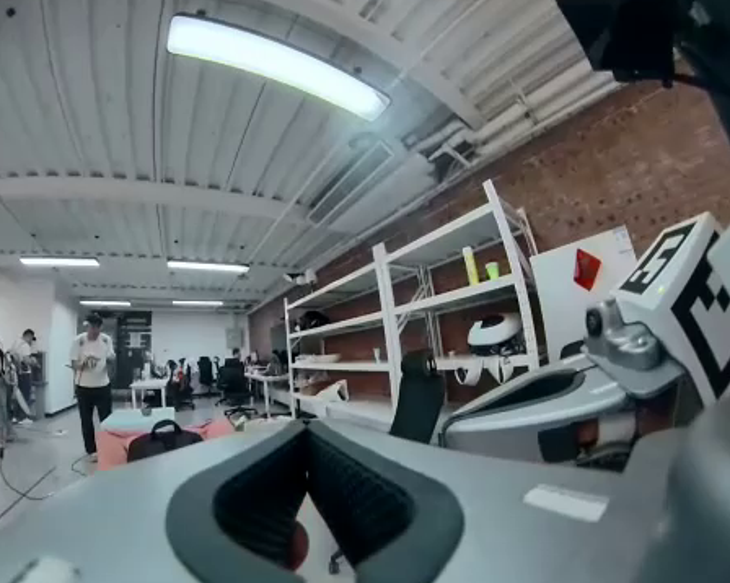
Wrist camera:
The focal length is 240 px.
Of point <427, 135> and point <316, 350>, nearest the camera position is point <427, 135>.
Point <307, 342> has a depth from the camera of 374 cm.
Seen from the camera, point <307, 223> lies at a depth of 284 cm.
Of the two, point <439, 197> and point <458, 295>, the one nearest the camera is point <458, 295>.
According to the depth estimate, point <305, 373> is 326 cm from the camera.
